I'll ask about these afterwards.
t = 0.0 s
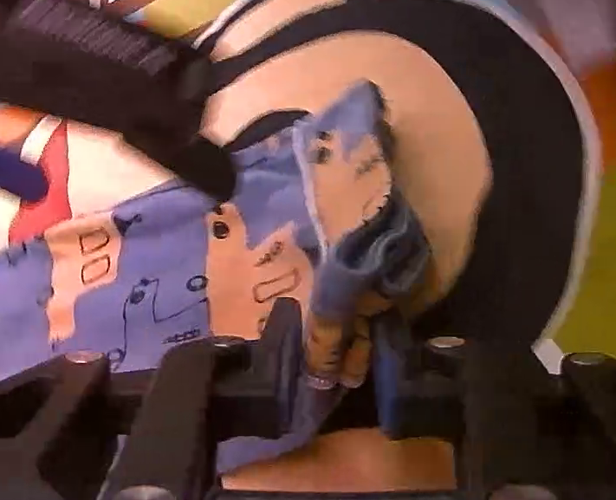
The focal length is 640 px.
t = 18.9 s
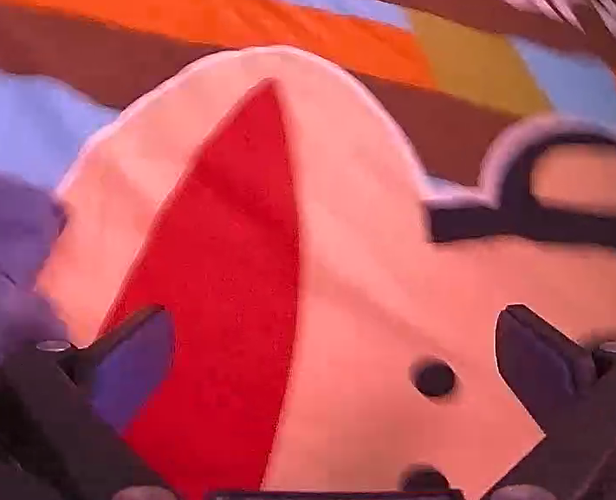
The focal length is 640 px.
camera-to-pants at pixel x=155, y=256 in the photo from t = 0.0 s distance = 0.26 meters
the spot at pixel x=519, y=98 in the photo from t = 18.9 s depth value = 0.31 meters
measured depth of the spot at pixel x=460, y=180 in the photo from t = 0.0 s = 0.22 meters
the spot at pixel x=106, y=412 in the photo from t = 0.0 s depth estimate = 0.09 meters
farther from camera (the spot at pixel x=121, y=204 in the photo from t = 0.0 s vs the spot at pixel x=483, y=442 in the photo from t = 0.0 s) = the spot at pixel x=121, y=204 in the photo from t = 0.0 s
